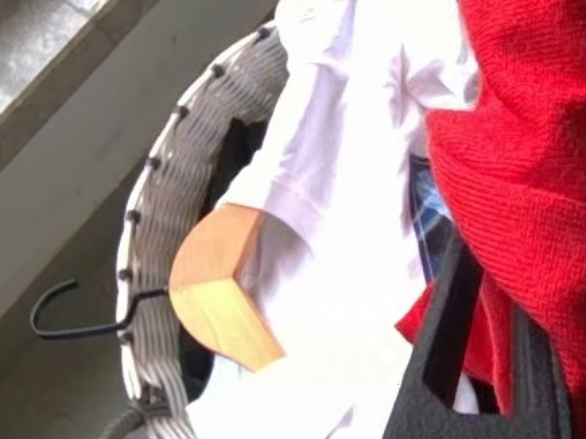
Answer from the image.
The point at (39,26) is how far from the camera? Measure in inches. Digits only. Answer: 30.2
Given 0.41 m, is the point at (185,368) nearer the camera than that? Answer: no
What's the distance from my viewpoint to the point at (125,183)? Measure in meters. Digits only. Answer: 0.942
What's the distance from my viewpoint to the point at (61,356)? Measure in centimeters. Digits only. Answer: 96.7
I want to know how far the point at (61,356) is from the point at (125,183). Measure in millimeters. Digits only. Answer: 189
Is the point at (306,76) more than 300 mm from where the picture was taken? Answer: yes
